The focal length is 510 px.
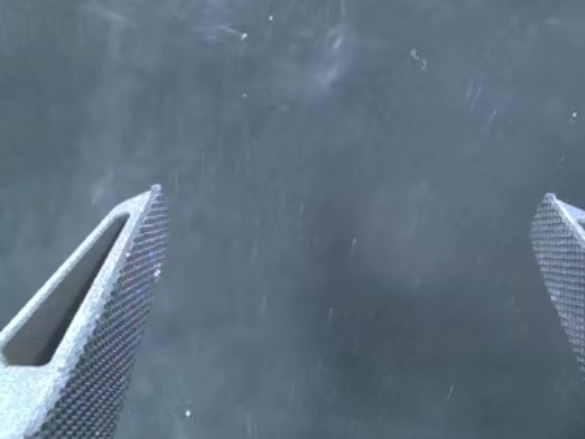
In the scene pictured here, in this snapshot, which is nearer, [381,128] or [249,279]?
[249,279]

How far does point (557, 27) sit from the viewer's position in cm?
24.9

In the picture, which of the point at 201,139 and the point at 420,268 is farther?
the point at 201,139

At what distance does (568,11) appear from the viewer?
0.253 metres

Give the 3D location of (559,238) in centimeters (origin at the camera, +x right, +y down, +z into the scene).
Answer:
(6.6, 0.5, 12.1)

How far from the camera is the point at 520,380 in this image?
0.186 metres

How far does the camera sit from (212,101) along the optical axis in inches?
9.17

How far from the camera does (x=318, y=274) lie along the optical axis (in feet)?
0.663

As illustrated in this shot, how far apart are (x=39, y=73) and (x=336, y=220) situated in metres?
0.154

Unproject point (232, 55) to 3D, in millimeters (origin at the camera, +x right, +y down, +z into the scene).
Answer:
(-28, -77, 242)

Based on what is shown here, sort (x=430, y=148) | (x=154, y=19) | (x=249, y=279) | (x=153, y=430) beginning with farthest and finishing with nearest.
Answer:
1. (x=154, y=19)
2. (x=430, y=148)
3. (x=249, y=279)
4. (x=153, y=430)

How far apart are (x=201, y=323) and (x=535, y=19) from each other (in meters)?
0.218

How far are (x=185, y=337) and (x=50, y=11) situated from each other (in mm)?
175

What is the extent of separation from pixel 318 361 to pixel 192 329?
50 mm

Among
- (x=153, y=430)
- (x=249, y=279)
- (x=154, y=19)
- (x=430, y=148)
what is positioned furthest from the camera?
(x=154, y=19)

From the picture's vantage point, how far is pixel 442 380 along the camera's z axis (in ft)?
0.611

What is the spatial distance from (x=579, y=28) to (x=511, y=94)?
57 mm

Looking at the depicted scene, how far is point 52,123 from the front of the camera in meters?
0.229

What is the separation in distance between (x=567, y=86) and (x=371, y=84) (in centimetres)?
9.4

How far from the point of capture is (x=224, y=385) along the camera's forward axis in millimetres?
187

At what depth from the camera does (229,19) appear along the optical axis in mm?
250

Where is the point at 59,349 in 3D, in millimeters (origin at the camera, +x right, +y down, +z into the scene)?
(-38, 21, 84)

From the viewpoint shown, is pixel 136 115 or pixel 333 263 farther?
pixel 136 115
